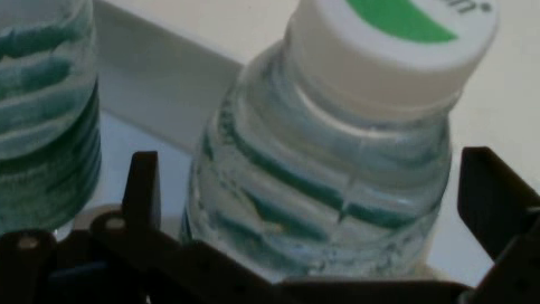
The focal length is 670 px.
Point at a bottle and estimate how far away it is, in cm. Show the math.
Position in the image: (322, 160)
Edges: (241, 73), (448, 138)
Apparent size = √((448 − 241)² + (138 − 73)²) = 217 px
Physical size ≈ 4.5 cm
Distance from the camera = focal length × physical size / apparent size = 670 × 4.5 / 217 = 13.9 cm
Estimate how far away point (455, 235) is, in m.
0.29
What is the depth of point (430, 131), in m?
0.13
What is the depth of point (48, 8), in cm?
16.5
